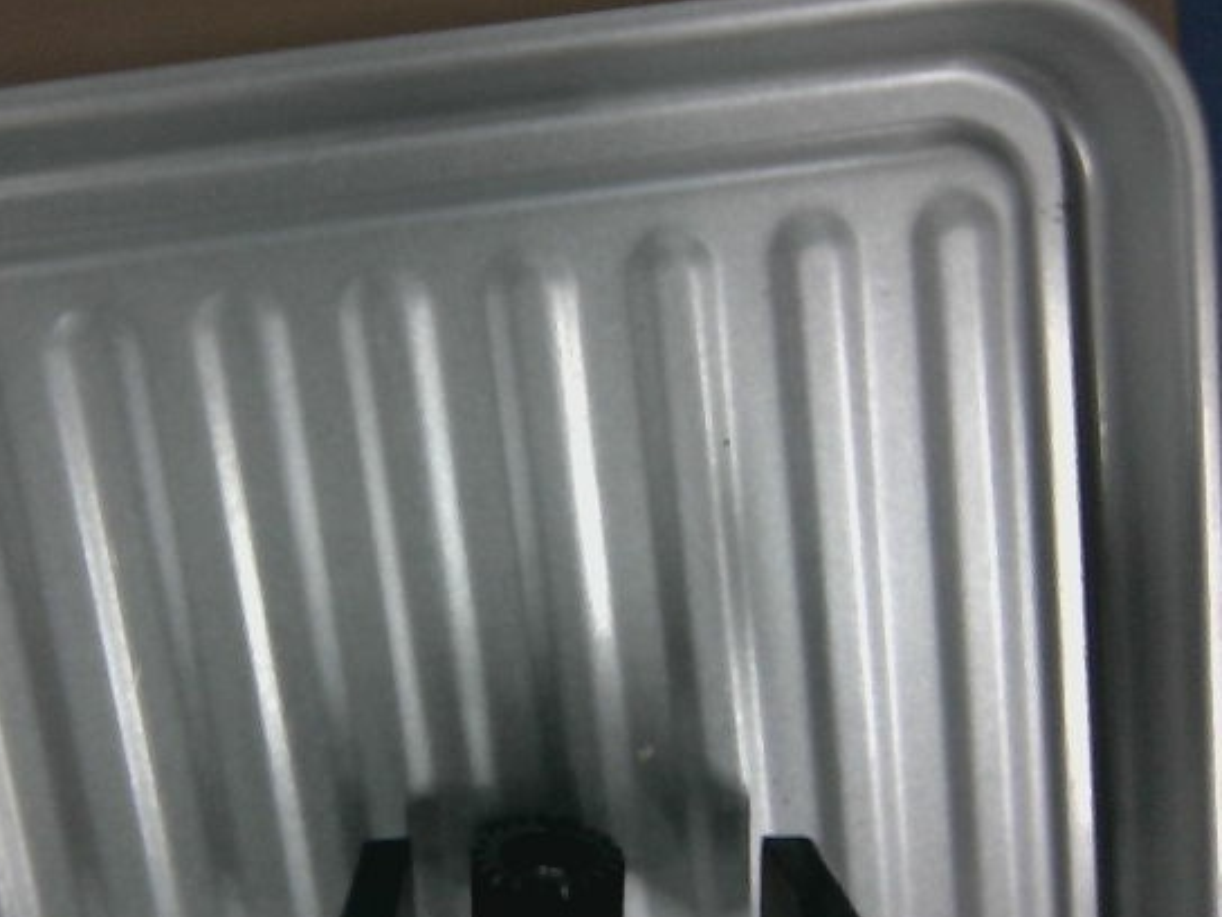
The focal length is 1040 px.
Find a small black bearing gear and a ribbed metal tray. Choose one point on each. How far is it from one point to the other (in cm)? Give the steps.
Small black bearing gear: pixel (544, 873), depth ~ 14.5 cm
Ribbed metal tray: pixel (661, 423), depth ~ 14.9 cm
Difference across the image ~ 6.5 cm
Depth difference = 14.9 - 14.5 = 0.4 cm
Distance = sqrt(difference across the image**2 + depth difference**2) = sqrt(6.5**2 + 0.4**2) = 6.5 cm
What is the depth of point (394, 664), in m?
0.153
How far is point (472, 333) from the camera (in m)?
0.147
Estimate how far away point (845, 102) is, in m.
0.143
